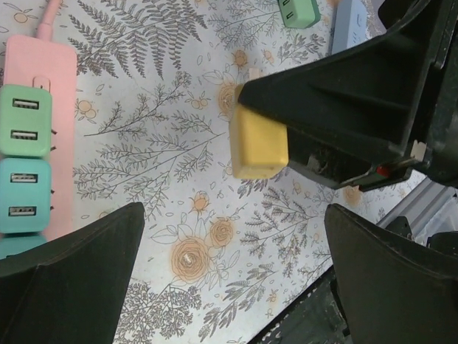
Q: how far left or right do the fingers have to go to be in line with the pink power strip
A: It comes to 140 millimeters to the left.
Q: Which is the closer one to the gripper tips, the yellow plug at (258, 136) or the light blue plug at (23, 173)?
A: Nearer: the yellow plug
